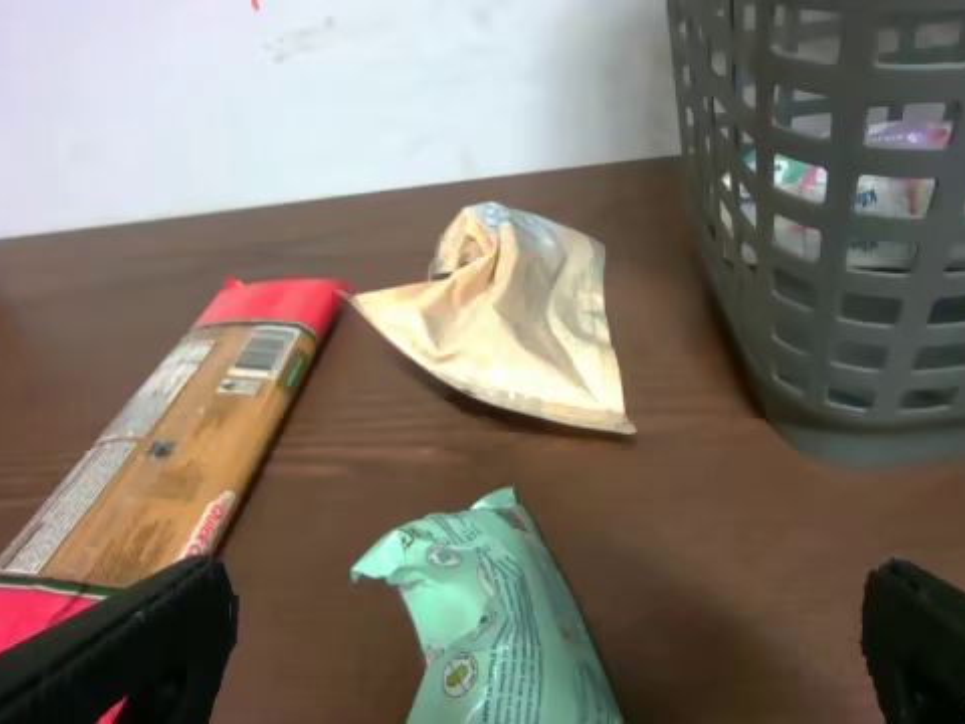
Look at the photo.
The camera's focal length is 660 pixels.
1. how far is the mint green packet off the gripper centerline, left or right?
Left 0.4 inches
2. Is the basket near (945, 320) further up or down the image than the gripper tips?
Up
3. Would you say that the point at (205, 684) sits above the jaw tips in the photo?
No
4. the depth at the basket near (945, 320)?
9.6 inches
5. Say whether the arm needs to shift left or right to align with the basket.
Right
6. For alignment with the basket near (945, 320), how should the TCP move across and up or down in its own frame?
Right 5.9 inches / down 0.8 inches
